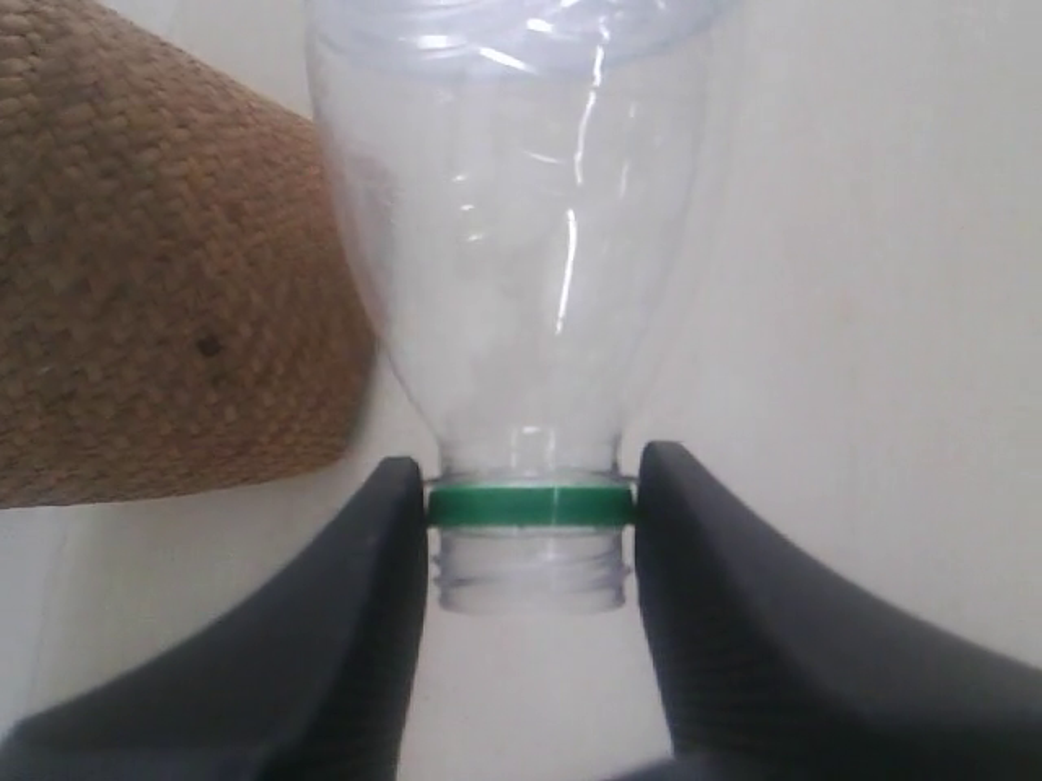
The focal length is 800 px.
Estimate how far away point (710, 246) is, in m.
0.33
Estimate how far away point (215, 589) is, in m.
0.41
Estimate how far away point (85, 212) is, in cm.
24.8
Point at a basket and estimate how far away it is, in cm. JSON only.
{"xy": [155, 277], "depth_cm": 27.6}
